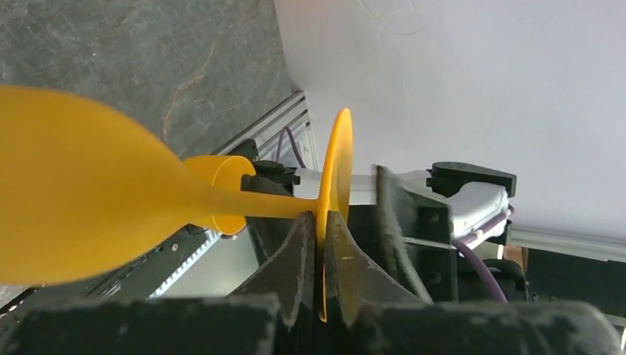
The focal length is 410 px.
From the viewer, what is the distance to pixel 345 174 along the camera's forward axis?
16.2cm

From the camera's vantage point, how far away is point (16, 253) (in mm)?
140

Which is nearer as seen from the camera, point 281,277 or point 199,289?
point 281,277

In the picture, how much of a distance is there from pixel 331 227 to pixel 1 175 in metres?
0.11

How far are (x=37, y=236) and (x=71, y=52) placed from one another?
382mm

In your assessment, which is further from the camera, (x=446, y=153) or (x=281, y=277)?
(x=446, y=153)

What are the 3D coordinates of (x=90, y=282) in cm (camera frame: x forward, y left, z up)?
(49.4, 26.0, -12.3)

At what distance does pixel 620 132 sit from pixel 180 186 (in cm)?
75.6

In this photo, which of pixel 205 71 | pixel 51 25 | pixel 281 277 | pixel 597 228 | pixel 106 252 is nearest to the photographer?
pixel 281 277

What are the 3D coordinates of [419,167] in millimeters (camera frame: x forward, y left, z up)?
(858, -223, 20)

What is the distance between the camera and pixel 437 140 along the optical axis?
0.81 metres

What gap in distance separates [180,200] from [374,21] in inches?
26.78

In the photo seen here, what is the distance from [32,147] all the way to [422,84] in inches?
28.17

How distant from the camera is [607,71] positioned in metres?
0.62

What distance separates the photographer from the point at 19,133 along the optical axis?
0.14m

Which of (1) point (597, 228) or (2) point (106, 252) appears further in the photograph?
(1) point (597, 228)

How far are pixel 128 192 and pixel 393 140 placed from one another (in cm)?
75.0

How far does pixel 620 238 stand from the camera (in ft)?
2.46

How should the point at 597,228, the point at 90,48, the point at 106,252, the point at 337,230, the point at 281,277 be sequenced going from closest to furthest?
the point at 281,277
the point at 337,230
the point at 106,252
the point at 90,48
the point at 597,228

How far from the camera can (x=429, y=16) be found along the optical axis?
698 mm

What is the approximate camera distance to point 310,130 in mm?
932

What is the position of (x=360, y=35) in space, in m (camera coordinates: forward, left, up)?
(0.769, -0.091, 0.268)

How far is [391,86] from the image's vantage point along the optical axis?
2.609 ft
